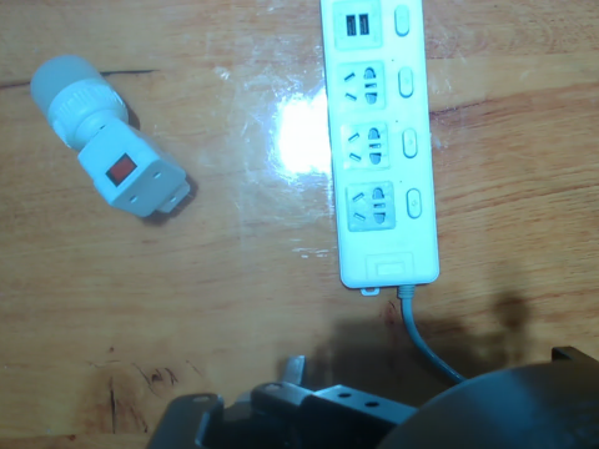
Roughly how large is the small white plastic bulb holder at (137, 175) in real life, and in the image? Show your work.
Real size ≈ 12.8 cm
Opposite edges: (41, 65), (168, 213)
Apparent size = √((168 - 41)² + (213 - 65)²) = 195 px
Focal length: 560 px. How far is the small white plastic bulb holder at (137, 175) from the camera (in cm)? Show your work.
Depth = focal length · real size / apparent size = 560 · 12.8 / 195 = 36.8 cm
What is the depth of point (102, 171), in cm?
35.1
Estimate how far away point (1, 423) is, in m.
0.430
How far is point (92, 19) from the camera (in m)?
0.423
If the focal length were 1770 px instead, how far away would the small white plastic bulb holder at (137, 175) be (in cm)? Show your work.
Depth = focal length · real size / apparent size = 1770 · 12.8 / 195 = 116.2 cm
